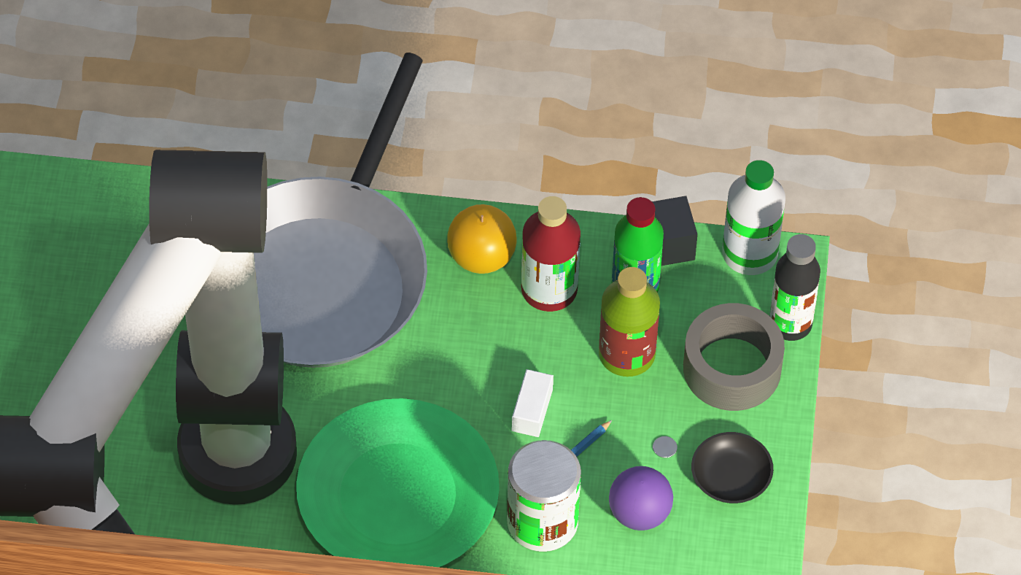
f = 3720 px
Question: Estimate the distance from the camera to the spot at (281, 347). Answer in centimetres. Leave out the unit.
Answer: 377

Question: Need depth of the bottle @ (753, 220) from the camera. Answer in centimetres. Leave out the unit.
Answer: 395

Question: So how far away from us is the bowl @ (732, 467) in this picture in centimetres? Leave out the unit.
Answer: 391

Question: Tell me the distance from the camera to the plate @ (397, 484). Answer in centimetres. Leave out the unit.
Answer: 389

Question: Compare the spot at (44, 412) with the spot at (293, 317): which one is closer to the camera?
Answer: spot at (44, 412)

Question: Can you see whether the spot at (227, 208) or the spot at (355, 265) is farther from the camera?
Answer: spot at (355, 265)

